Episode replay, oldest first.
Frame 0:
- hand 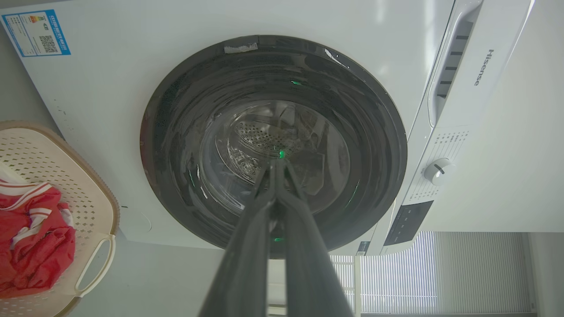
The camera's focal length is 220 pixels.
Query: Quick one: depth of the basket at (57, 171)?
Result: I'd estimate 0.387 metres.
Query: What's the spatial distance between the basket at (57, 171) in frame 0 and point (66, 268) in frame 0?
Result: About 0.188 metres, straight-line.
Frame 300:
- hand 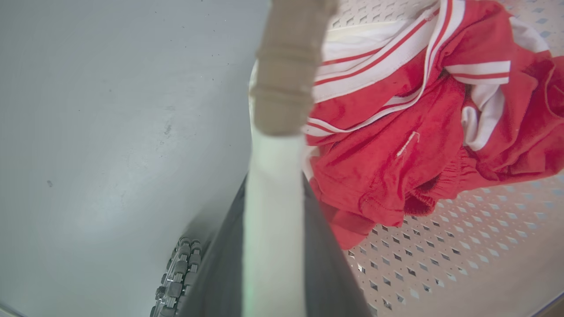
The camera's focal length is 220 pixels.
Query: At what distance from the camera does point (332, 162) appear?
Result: It's 0.203 metres away.
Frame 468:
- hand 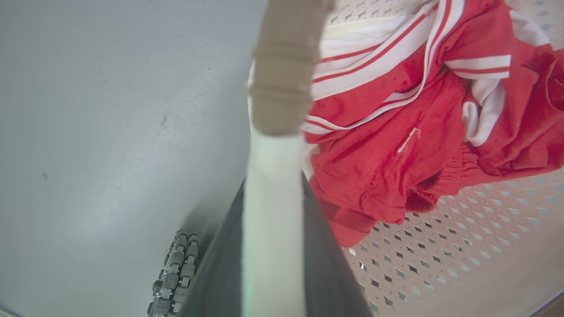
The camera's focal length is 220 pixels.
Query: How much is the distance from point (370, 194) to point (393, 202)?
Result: Estimated: 0.025 metres.
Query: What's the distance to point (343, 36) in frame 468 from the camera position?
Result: It's 0.203 metres away.
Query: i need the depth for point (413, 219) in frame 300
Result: I'd say 0.250 metres.
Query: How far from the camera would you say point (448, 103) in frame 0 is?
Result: Its depth is about 0.374 metres.
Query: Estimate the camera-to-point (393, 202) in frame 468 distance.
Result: Roughly 0.223 metres.
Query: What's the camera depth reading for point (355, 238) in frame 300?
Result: Approximately 0.227 metres.
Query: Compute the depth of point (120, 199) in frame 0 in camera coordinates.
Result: 0.549 metres, roughly.
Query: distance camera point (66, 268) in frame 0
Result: Depth: 0.389 metres.
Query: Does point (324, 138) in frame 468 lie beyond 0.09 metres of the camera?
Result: Yes
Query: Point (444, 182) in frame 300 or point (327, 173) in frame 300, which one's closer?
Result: Point (327, 173) in frame 300 is closer to the camera.
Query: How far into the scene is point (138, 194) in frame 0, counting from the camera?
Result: Somewhere near 0.532 metres.
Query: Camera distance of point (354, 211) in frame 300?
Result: 0.224 metres from the camera.
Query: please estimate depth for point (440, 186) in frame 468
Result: Estimated at 0.243 metres.
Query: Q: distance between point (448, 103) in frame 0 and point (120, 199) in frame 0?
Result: That's roughly 0.764 metres.
